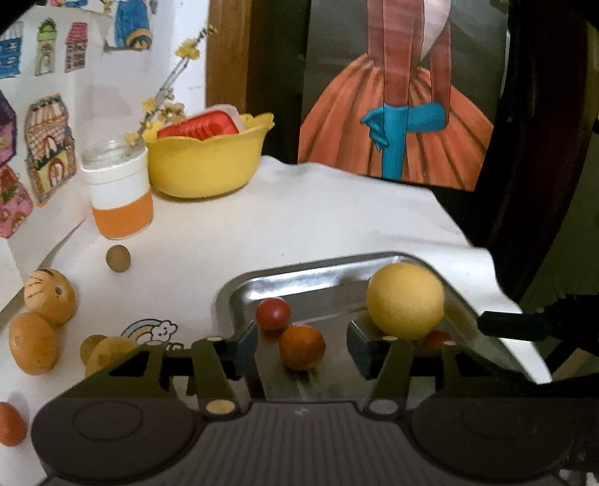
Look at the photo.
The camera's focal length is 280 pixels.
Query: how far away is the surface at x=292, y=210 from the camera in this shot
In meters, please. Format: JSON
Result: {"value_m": 0.359}
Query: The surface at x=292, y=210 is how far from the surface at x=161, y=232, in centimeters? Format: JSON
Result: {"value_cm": 16.8}
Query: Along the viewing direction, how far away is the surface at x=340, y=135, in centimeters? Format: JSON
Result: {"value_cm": 68.9}
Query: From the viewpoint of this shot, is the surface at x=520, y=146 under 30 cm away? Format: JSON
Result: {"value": false}
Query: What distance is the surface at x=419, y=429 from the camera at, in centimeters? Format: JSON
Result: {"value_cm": 4.7}
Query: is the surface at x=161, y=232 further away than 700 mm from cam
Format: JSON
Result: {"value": false}
